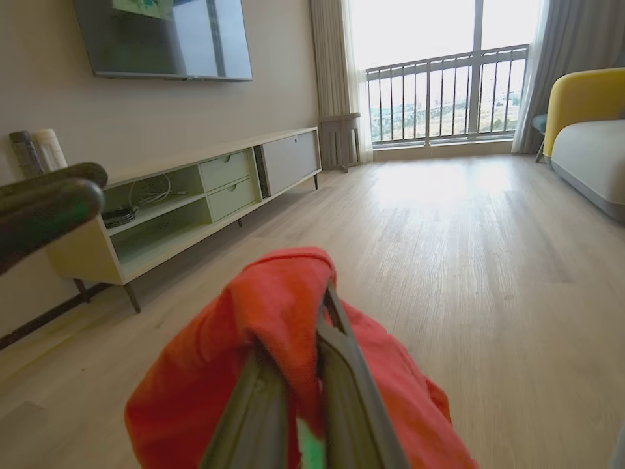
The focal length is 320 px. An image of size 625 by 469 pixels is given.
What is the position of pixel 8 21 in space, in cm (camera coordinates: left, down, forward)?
(111.8, -78.7, 109.4)

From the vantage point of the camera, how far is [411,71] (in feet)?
11.40

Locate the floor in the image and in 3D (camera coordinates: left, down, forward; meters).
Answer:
[447, 189], at (-0.955, -0.319, 2.306)

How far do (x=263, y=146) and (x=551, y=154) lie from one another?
6.797 ft

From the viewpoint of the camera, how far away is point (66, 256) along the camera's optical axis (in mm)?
1222

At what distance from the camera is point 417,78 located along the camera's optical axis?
11.400 feet

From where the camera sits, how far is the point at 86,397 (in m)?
0.88

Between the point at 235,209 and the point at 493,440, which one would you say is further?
the point at 235,209

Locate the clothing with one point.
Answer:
(278, 307)

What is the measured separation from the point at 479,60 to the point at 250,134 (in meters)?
2.46

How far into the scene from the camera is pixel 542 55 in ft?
9.21

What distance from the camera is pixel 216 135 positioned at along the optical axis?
2.13m

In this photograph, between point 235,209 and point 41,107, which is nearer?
point 41,107

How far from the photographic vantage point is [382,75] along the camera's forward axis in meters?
3.58

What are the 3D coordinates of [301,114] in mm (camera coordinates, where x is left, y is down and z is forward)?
(115, -1204, 3229)

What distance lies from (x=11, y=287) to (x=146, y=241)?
515 mm

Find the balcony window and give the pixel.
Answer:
(441, 72)

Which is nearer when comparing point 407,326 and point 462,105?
point 407,326

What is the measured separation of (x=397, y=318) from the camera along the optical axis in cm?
102.9

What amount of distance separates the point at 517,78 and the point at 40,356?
4115mm
